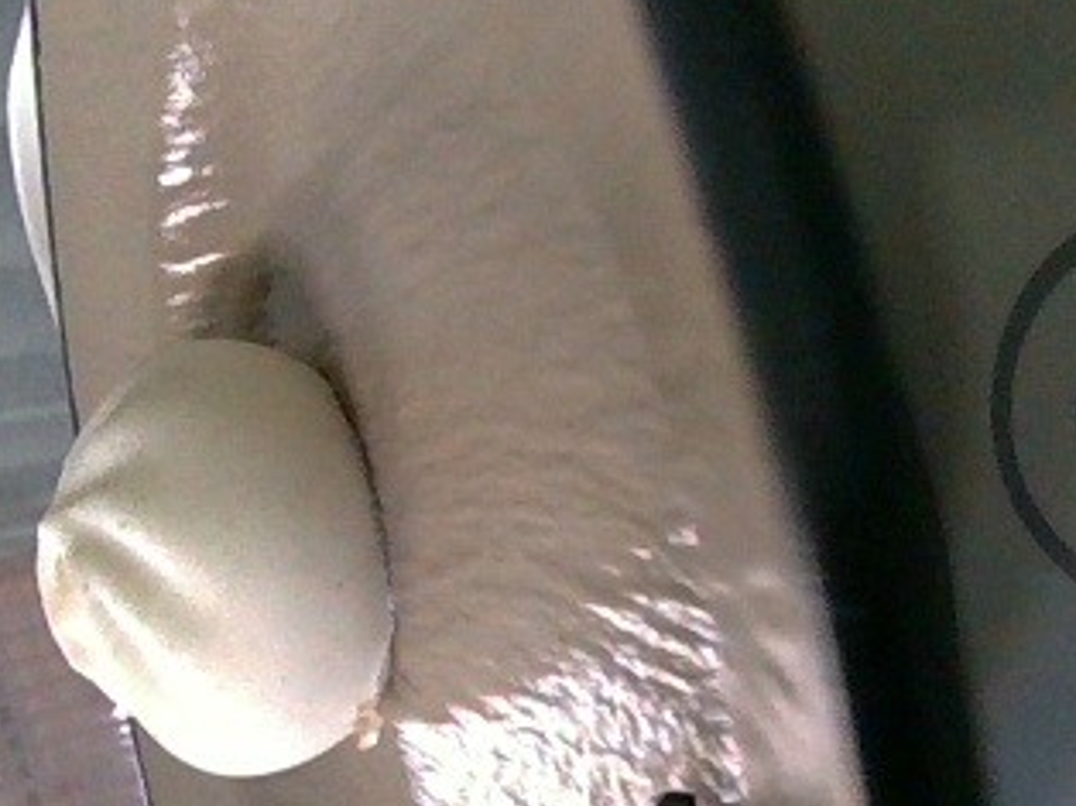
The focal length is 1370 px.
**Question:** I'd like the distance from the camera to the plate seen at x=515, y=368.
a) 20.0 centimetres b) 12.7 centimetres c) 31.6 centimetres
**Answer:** b) 12.7 centimetres

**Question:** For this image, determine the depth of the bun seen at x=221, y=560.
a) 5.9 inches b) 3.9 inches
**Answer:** a) 5.9 inches

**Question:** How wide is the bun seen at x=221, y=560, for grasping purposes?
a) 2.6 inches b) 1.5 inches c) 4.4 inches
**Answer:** b) 1.5 inches

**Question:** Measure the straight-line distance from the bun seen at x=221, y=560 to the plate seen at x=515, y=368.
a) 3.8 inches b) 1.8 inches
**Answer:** b) 1.8 inches

